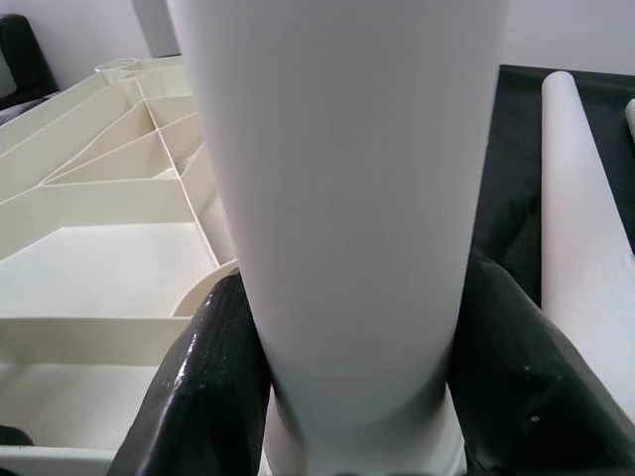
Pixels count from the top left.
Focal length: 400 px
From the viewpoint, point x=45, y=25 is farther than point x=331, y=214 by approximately 0.781 m.
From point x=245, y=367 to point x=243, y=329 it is 0.006 m.
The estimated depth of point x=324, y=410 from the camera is 0.068 m.
